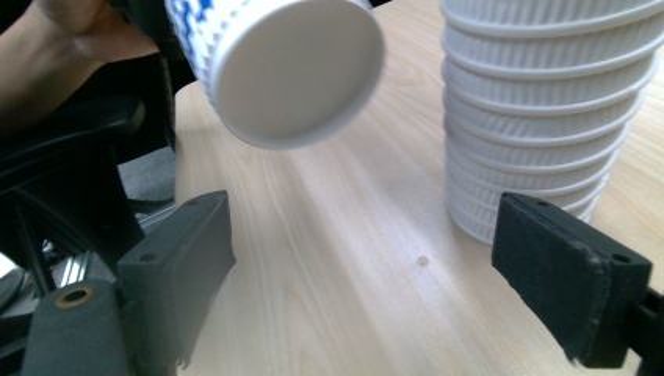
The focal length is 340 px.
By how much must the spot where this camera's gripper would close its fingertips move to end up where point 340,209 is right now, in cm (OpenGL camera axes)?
(-0.2, -0.9, -12.7)

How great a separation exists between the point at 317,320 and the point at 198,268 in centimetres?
12.5

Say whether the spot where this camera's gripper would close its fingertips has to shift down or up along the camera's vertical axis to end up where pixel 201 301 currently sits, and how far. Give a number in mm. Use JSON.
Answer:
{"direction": "down", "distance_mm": 20}

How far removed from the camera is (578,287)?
0.226 feet

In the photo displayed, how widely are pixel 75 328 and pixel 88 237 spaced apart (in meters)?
0.402

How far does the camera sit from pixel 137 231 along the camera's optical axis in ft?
1.320

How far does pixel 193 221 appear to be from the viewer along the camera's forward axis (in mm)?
80

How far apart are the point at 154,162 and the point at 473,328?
1.592m

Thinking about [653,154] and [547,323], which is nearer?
[547,323]

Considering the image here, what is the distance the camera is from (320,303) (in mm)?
193

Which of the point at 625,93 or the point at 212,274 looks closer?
the point at 212,274

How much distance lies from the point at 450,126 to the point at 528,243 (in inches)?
3.80

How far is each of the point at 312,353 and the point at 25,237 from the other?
50.22 inches

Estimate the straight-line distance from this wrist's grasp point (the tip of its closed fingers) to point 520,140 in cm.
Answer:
7.5

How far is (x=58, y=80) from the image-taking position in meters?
0.281

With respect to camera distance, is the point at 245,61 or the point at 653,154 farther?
the point at 653,154

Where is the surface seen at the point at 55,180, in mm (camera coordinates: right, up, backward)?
(-279, 7, -342)

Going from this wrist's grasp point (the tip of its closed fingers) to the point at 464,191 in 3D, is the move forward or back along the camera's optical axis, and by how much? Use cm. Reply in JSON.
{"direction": "forward", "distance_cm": 6.9}

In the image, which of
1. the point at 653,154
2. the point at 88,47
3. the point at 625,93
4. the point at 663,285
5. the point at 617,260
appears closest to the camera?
the point at 617,260

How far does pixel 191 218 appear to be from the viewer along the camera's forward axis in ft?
0.267

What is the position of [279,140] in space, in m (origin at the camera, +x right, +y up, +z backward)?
(-0.019, 0.017, -0.125)

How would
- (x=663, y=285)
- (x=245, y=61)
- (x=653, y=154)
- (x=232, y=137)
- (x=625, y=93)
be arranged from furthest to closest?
(x=232, y=137) → (x=653, y=154) → (x=663, y=285) → (x=625, y=93) → (x=245, y=61)

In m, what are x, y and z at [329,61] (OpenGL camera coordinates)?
(-0.001, 0.041, -0.110)

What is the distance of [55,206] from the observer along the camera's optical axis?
1.180 feet

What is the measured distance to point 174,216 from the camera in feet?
0.271

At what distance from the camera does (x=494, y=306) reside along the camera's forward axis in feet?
0.553

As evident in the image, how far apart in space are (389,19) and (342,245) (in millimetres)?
360
